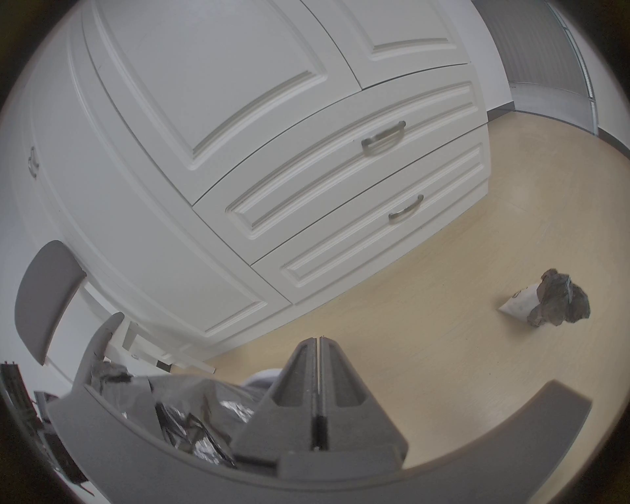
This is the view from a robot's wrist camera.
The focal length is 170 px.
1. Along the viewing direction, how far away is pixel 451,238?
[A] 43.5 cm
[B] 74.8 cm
[A]
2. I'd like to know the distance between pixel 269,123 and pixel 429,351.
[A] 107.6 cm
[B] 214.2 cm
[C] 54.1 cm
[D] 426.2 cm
[C]
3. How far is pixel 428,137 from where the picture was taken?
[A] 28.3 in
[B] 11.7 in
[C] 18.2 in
[B]
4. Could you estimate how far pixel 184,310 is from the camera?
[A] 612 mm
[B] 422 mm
[B]
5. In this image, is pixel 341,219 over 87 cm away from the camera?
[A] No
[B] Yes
[A]
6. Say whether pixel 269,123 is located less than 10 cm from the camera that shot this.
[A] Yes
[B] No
[B]
